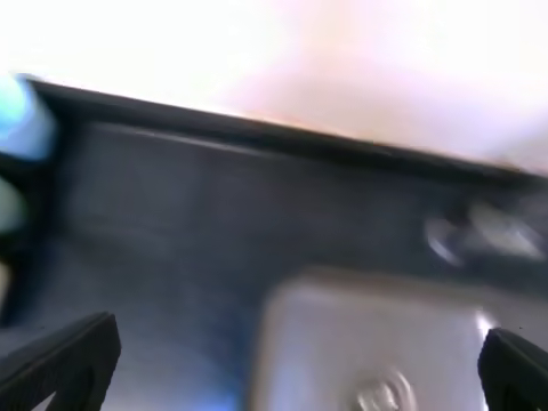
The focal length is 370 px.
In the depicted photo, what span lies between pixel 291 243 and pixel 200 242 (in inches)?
3.93

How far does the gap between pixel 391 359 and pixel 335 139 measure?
9.80 inches

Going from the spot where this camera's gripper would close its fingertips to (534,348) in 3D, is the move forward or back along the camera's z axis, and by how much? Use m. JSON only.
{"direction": "back", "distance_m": 0.021}

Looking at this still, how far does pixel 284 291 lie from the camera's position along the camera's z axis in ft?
1.332

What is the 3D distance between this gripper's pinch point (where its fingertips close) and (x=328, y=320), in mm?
323

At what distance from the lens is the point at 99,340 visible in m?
0.092

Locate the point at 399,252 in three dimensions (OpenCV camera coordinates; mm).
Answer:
(144, 54, 418)

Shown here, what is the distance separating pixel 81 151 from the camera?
0.427 metres

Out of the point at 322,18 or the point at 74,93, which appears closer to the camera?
the point at 322,18

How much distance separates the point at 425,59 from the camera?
27.0 centimetres

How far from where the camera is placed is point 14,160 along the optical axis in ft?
1.213

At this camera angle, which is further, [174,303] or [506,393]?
[174,303]

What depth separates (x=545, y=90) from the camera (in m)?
0.269

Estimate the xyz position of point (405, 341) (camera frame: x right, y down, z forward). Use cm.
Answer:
(14.6, 15.1, 40.0)

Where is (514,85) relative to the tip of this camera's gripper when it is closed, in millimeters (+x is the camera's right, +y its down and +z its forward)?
(176, -123, 175)

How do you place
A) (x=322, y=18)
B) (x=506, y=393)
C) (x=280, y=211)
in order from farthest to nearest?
(x=280, y=211) > (x=322, y=18) > (x=506, y=393)

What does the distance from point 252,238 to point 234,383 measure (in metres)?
0.152

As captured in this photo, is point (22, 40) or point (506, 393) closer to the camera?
point (506, 393)

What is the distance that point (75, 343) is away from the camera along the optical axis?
0.083 metres

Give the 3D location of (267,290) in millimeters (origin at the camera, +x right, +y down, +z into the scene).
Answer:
(-6, 93, 406)

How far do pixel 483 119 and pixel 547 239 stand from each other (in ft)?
0.714

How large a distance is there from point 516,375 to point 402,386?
0.360 metres

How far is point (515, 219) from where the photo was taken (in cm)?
43.1

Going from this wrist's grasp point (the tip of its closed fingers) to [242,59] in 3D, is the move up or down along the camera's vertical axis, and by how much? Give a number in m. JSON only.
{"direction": "up", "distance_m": 0.153}

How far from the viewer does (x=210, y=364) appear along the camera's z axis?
39.0cm

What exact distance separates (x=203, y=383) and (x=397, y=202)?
290 millimetres

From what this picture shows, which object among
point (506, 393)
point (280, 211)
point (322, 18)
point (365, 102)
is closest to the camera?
point (506, 393)
